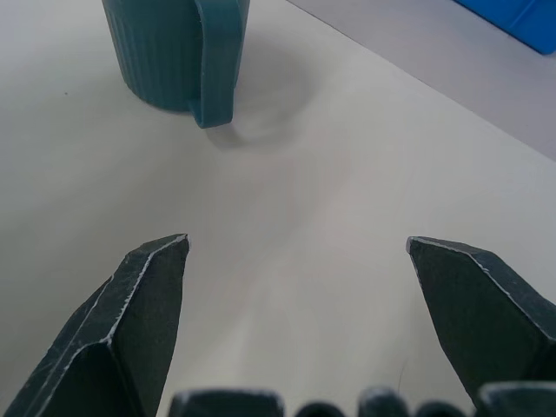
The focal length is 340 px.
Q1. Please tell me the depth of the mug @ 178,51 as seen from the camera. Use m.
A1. 0.169

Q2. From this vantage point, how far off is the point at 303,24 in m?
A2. 0.286

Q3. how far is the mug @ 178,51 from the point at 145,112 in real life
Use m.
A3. 0.053

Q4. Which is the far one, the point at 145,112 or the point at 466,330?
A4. point at 145,112

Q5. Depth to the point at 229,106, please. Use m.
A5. 0.182

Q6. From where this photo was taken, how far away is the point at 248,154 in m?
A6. 0.204

